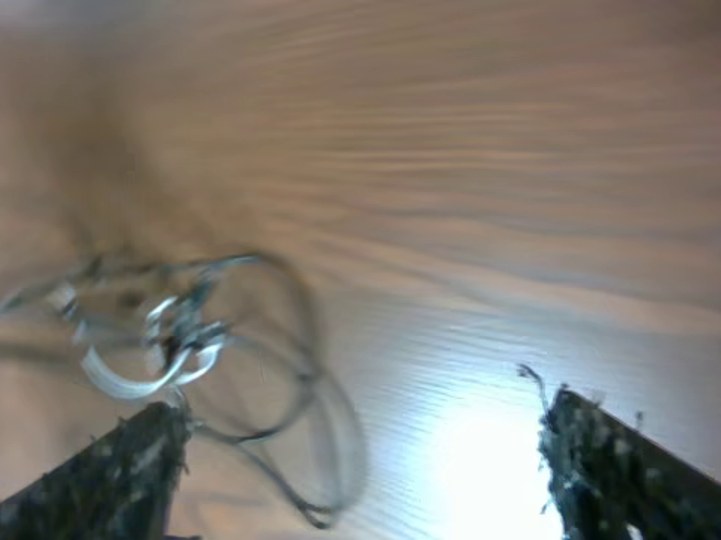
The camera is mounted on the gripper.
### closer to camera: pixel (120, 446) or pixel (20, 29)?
pixel (120, 446)

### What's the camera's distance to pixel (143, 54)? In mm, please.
401

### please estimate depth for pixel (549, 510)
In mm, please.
268

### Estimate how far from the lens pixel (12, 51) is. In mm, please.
512

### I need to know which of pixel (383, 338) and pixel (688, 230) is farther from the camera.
pixel (383, 338)

